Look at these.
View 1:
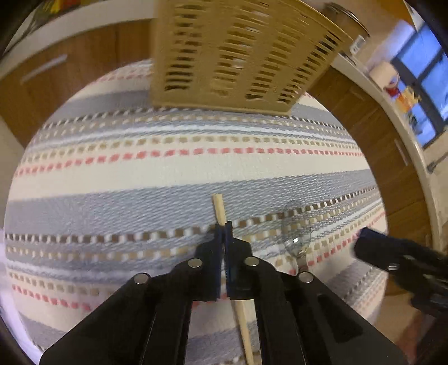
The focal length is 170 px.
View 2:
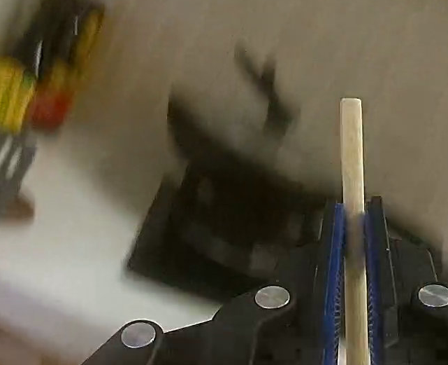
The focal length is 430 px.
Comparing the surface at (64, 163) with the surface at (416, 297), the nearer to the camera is the surface at (416, 297).
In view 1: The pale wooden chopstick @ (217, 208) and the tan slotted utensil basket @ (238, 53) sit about one hundred thirty-four millimetres from each other.
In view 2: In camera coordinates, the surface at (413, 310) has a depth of seventy-five millimetres.
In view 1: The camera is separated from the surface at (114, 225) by one hundred ten millimetres.
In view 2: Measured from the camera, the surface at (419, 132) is nine hundred two millimetres away.
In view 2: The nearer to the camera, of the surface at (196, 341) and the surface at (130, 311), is the surface at (196, 341).
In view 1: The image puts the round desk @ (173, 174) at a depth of one hundred thirty-nine millimetres.
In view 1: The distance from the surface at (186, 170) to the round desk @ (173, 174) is eleven millimetres.
